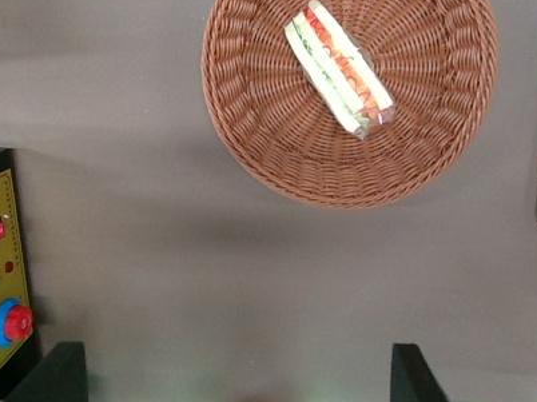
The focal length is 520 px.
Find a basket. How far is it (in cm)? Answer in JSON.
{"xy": [253, 112], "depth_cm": 57.9}
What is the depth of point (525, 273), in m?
0.628
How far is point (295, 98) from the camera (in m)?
0.574
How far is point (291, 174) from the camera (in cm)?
57.5
